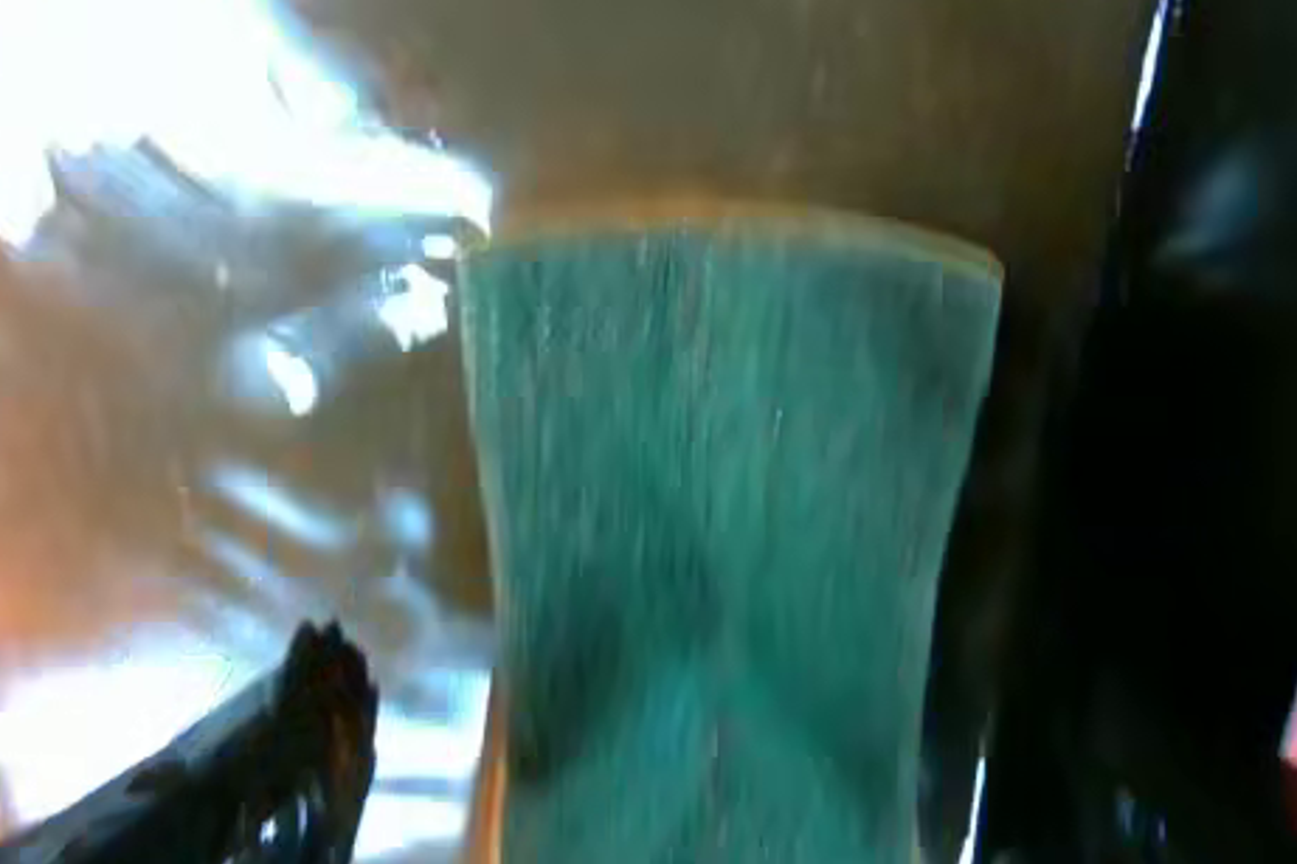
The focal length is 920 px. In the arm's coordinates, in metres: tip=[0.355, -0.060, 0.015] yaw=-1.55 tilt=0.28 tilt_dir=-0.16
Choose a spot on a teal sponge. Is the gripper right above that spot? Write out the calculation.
Teal sponge: at (718, 533)
Spot straight below the gripper: (711, 661)
Error right in the image: about 0.000 m
Error up in the image: about 0.015 m
Image right, in the arm's axes = (cos(yaw), sin(yaw)) = (cos(-1.55), sin(-1.55)) = (0.021, -1.000)
Image up, in the arm's axes = (-sin(yaw), cos(yaw)) = (1.000, 0.021)
Move = error right * image right + error up * image up = 0.000 * (0.021, -1.000) + 0.015 * (1.000, 0.021) = (0.015, 0.000) m
Goal = tip + move = (0.355, -0.060) + (0.015, 0.000) = (0.370, -0.060) m
Length of the move = sqrt(0.015^2 + 0.000^2) = 0.015 m
Lined up (within 0.02 m)? 0.015 < 0.02, so yes
